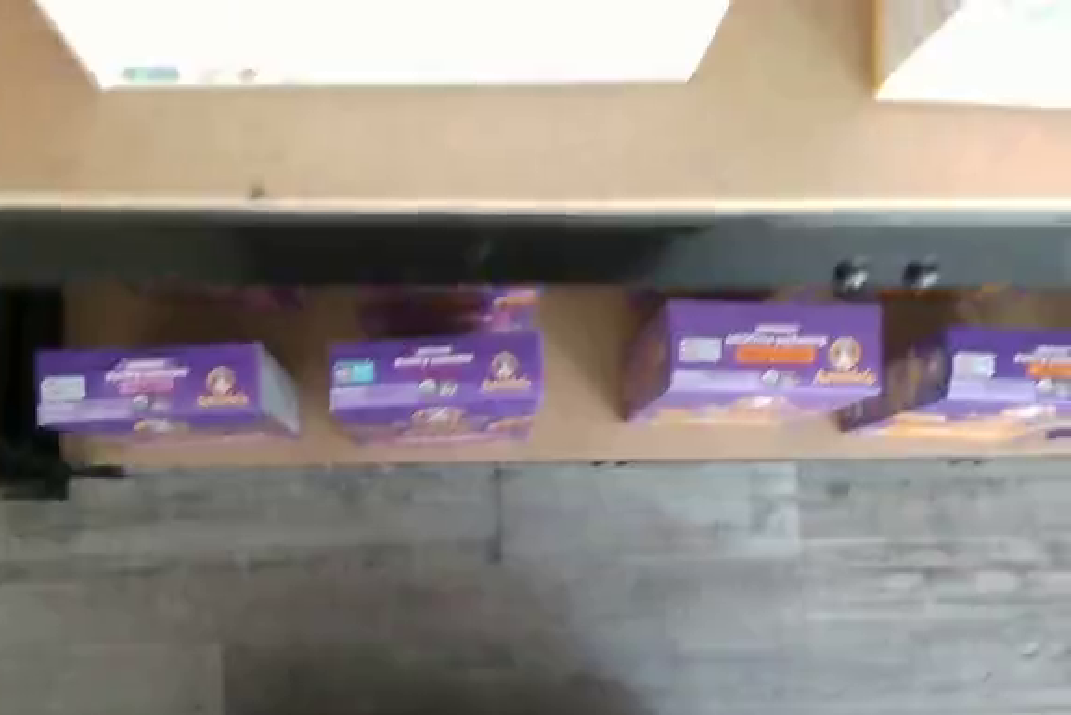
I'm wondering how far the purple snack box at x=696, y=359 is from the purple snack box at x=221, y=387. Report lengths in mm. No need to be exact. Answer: 306
